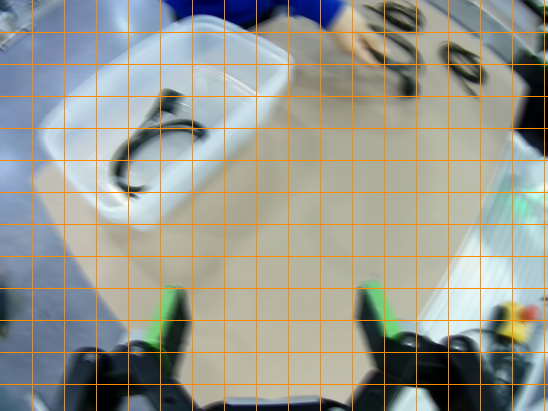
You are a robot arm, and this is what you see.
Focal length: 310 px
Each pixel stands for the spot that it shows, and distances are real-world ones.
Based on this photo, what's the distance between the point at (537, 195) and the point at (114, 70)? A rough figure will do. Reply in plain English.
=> About 1.09 m, straight-line.
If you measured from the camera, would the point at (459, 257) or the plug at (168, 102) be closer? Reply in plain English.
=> The plug at (168, 102) is closest.
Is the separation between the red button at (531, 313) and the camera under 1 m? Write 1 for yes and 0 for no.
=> 1
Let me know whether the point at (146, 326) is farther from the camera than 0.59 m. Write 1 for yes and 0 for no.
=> 0
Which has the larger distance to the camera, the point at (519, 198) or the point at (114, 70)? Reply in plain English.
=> The farther one is the point at (519, 198).
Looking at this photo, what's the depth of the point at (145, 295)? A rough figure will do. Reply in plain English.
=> Depth: 0.37 m.
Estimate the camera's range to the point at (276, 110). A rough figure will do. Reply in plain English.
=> Somewhere near 0.51 m.
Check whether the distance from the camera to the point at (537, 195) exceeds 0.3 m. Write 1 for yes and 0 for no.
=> 1
